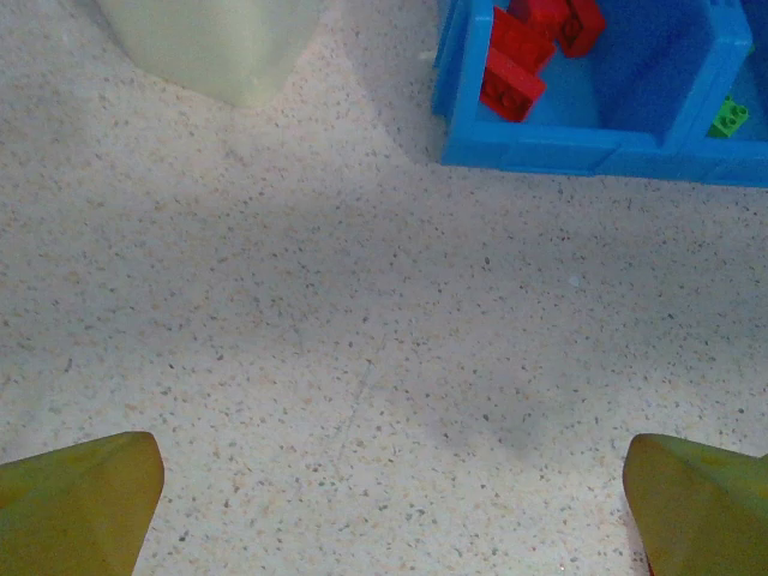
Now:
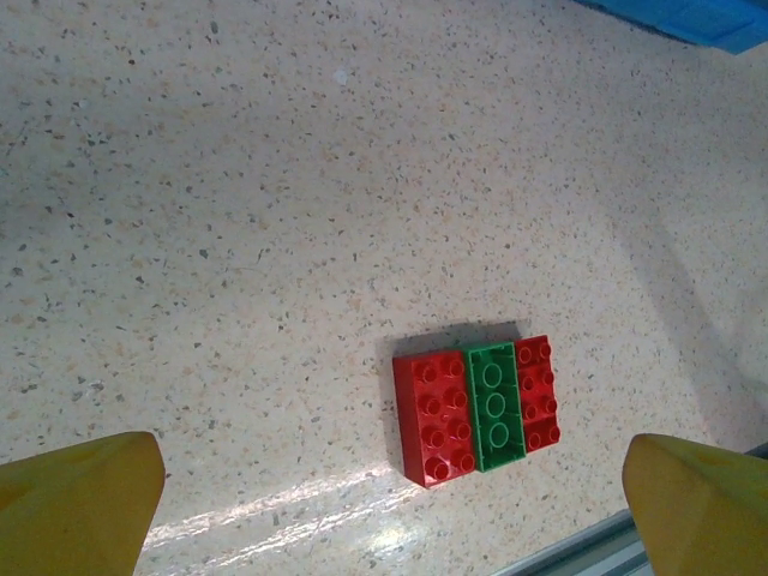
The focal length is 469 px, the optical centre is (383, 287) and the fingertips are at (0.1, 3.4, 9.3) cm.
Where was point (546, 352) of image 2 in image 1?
out of view
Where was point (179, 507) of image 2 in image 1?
out of view
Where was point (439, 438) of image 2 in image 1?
out of view
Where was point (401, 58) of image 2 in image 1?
[620, 259]
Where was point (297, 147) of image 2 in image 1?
[546, 336]
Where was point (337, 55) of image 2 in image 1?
[571, 266]
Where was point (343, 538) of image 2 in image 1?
out of view
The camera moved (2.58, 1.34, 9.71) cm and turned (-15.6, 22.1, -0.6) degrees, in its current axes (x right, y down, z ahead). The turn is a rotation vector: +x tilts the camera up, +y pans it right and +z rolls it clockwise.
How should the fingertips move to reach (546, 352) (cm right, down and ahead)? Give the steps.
Match in image 1: out of view, so can't triangulate
Depth by eye ≈ 27.0 cm
Right of the camera = (x − centre x) × depth / focal length = (546 − 383) × 27.0 / 469 = 9.4 cm
Down from the camera = (y − centre y) × depth / focal length = (352 − 287) × 27.0 / 469 = 3.7 cm
Offset = (right, down, depth) − fingertips = (9.4, 3.7, 27.0) − (0.1, 3.4, 9.3) = (9.3, 0.3, 17.7) cm
Would closing now pinch that exact spot? no
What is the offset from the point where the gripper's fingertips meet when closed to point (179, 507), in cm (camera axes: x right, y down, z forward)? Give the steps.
Match in image 1: out of view, so can't triangulate
Depth by eye ≈ 19.3 cm
Right of the camera ≈ -8.5 cm
Down from the camera ≈ 9.2 cm
Offset = (right, down, depth) − fingertips = (-8.5, 9.2, 19.3) − (0.1, 3.4, 9.3) = (-8.6, 5.8, 10.0) cm
Would closing now pinch that exact spot? no
